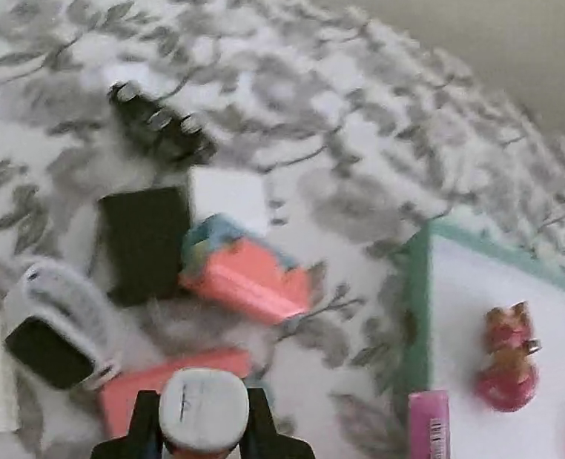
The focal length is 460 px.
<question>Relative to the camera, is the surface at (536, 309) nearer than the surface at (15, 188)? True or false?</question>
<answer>False.</answer>
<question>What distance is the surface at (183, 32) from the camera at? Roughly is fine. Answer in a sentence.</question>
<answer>The camera sees the surface at (183, 32) at a depth of 340 millimeters.</answer>
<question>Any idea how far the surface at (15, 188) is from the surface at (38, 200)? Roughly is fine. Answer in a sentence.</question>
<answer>The direct distance between the surface at (15, 188) and the surface at (38, 200) works out to 17 millimeters.</answer>
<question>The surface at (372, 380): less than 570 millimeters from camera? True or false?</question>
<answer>True.</answer>
